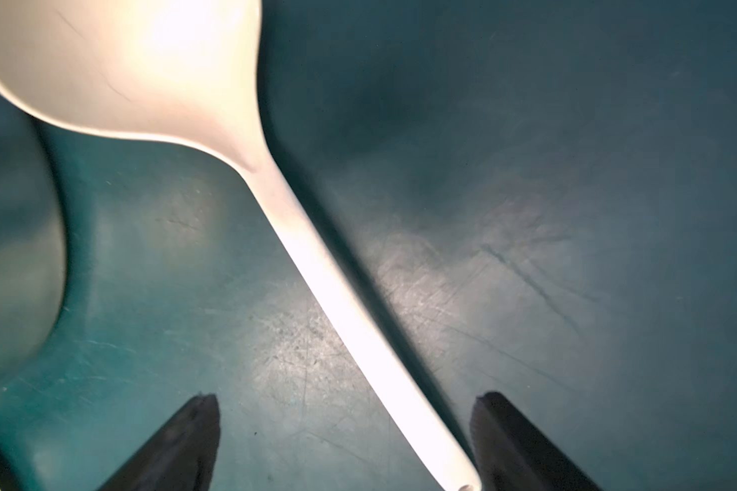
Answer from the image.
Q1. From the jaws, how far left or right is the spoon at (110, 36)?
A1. Left by 8.1 cm

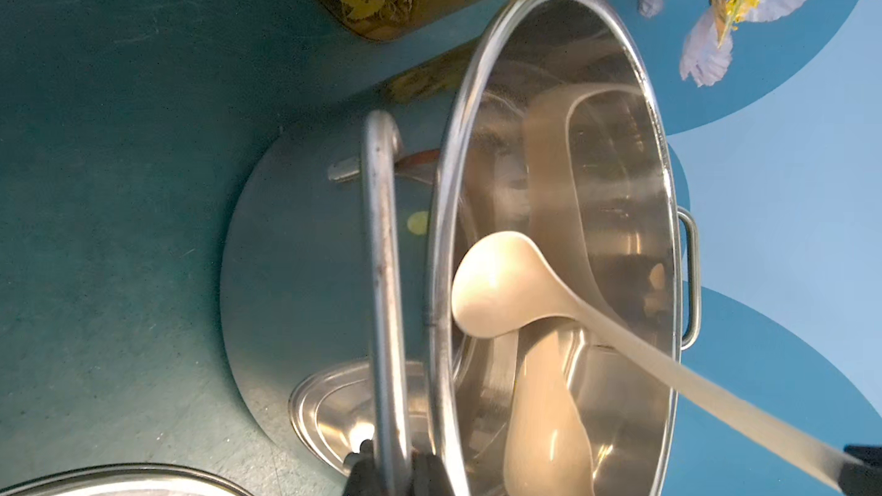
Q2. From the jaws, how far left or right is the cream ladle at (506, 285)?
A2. Right by 7.3 cm

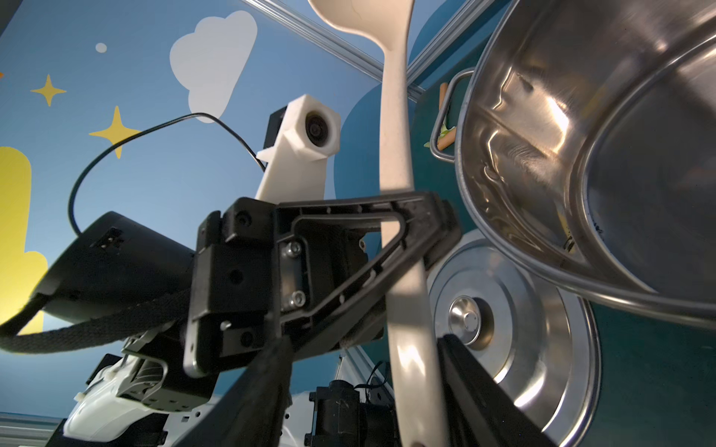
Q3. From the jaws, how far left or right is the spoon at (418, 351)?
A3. Right by 1.8 cm

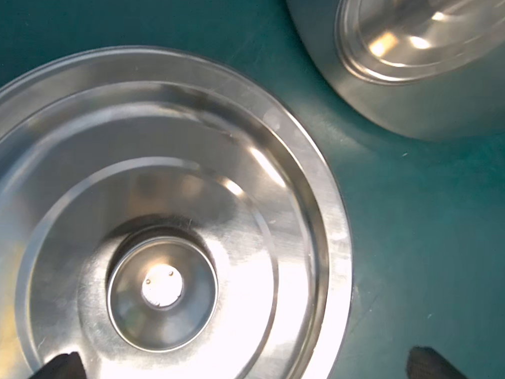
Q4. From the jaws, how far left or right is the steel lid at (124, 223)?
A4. Left by 7.1 cm

